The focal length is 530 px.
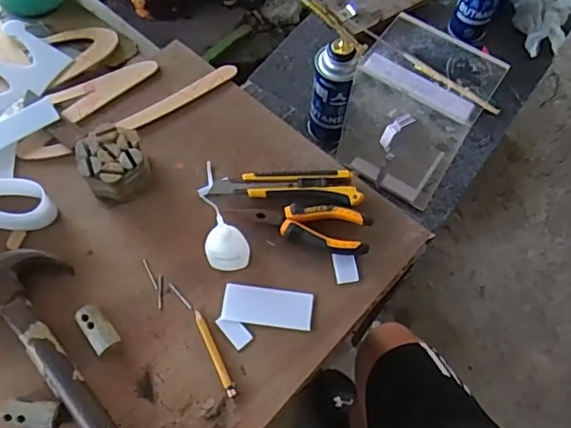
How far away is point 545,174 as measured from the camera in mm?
1466

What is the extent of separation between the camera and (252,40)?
1.537m

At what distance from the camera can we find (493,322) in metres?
1.322

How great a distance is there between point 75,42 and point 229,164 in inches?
11.32

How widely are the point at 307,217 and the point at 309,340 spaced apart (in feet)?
0.426

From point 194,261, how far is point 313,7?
14.23 inches

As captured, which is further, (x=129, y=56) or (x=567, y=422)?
(x=567, y=422)

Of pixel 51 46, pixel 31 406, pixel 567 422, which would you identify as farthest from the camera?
pixel 567 422

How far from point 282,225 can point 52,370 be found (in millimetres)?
267

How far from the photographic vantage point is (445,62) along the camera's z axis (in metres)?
0.671

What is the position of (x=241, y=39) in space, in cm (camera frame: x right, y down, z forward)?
(-12.6, -50.5, 153.8)

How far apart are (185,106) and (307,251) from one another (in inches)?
9.42

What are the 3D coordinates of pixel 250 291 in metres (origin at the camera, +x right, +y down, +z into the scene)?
(-0.037, 0.082, 0.561)

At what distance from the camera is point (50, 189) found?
0.613m

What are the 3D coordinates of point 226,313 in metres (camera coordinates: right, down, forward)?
(-0.061, 0.102, 0.550)

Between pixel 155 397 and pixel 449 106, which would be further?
pixel 449 106

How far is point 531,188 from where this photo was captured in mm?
1456

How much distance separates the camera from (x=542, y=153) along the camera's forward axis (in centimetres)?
150.3

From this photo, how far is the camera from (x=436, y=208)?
0.812 m

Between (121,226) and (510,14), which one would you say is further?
(510,14)

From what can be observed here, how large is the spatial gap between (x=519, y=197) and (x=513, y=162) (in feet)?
0.336

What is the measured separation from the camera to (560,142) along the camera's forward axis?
59.73 inches

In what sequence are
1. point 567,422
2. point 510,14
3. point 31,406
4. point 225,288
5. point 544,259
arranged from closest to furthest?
point 31,406 → point 225,288 → point 510,14 → point 567,422 → point 544,259
